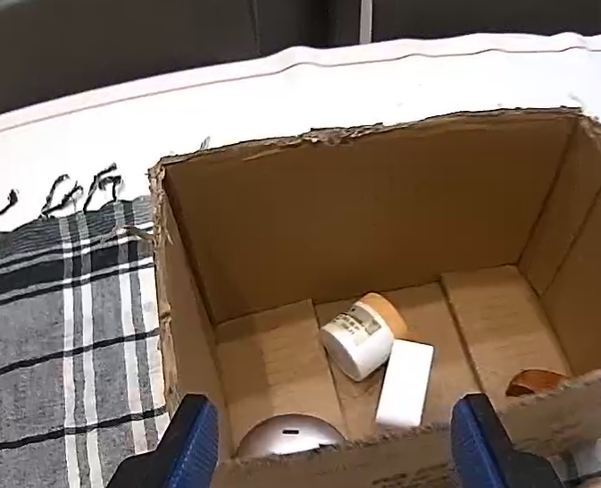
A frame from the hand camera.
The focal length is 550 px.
How far off is the point at <12, 362> from whoever took this picture? Roughly is fine.
Answer: approximately 349 millimeters
depth of the point at <31, 283>
Roughly is fine.
Answer: approximately 392 millimeters
Range to the point at <161, 310>? Roughly is fine.
Answer: approximately 195 millimeters
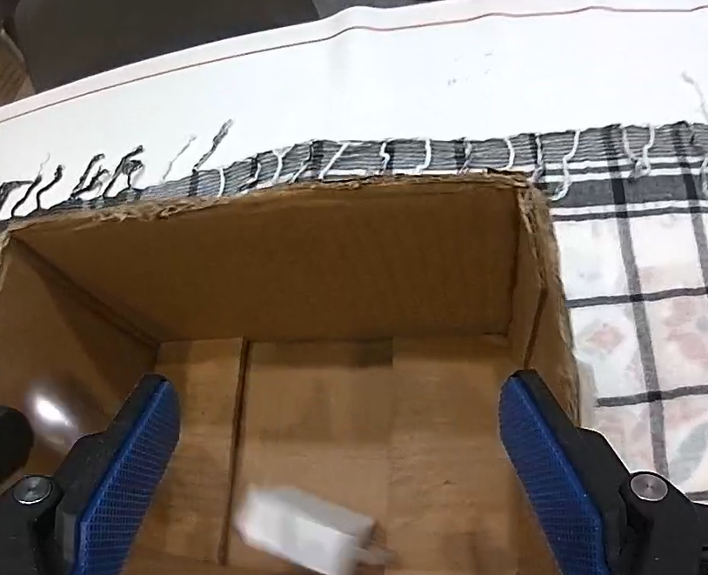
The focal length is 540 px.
How far off is the point at <617, 192> from whoever took this picture? Roughly is fine.
Answer: approximately 318 millimeters
depth of the point at <21, 532>
Roughly is fine.
Answer: approximately 64 millimeters
Range to the point at <623, 510>? Roughly is fine.
Answer: approximately 73 millimeters
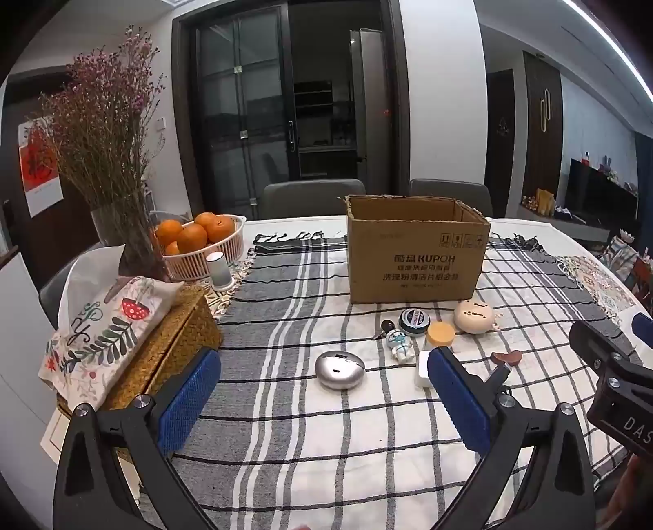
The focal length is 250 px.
How far off is the point at <227, 305> from whoever took this picture? Roughly is fine.
Answer: approximately 443 millimeters
depth of the point at <236, 341>
Roughly is fine.
Answer: approximately 364 millimeters
Range to the point at <249, 88>? Roughly is fine.
Answer: approximately 1267 millimeters
